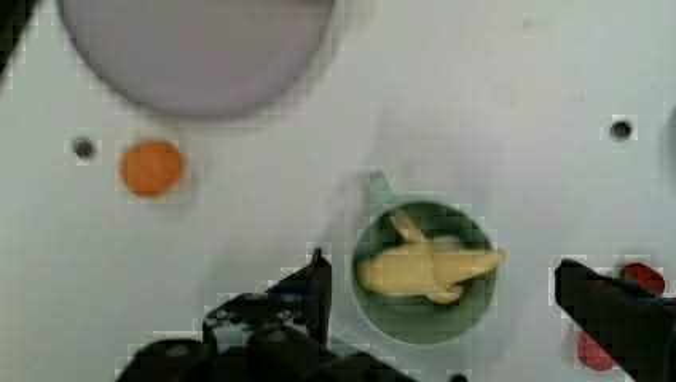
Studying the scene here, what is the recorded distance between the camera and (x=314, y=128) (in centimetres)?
44.9

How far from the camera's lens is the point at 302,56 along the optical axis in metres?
0.45

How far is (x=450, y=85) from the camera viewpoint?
0.46m

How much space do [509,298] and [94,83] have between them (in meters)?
0.42

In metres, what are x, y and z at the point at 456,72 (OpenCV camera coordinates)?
(0.103, -0.105, 0.457)

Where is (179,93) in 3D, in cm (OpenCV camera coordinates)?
(-15.0, -8.4, 44.5)

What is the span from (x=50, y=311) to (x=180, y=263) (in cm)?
12.5

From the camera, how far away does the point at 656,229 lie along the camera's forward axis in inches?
17.66

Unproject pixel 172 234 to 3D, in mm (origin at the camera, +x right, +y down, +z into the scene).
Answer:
(-155, 44, 443)

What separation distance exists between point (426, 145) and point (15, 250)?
383mm

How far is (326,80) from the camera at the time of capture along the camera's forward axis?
0.45 meters

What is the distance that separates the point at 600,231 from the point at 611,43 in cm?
17.4

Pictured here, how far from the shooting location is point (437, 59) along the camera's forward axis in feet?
1.50

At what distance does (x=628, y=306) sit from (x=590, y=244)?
1.149 ft

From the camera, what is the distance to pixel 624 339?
0.13 meters

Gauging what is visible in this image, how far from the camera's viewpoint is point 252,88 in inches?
17.55

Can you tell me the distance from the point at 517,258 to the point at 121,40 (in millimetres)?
407

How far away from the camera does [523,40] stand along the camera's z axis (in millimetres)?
458
